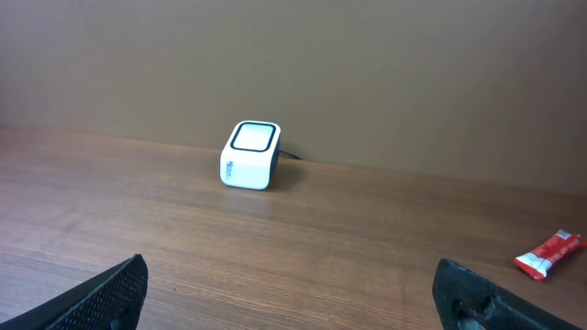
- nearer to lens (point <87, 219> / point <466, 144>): point <87, 219>
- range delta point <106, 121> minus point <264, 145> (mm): 189
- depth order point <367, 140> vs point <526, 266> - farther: point <367, 140>
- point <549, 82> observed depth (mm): 499
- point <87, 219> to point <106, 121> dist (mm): 377
